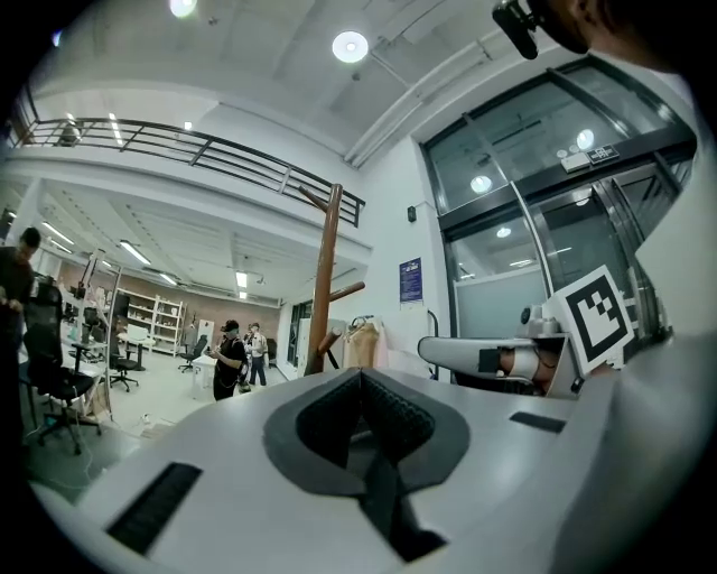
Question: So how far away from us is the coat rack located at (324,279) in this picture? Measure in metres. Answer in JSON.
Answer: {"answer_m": 0.36}

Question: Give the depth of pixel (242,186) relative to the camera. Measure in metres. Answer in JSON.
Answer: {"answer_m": 1.48}

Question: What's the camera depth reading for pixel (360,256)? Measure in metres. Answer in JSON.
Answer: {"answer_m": 2.39}

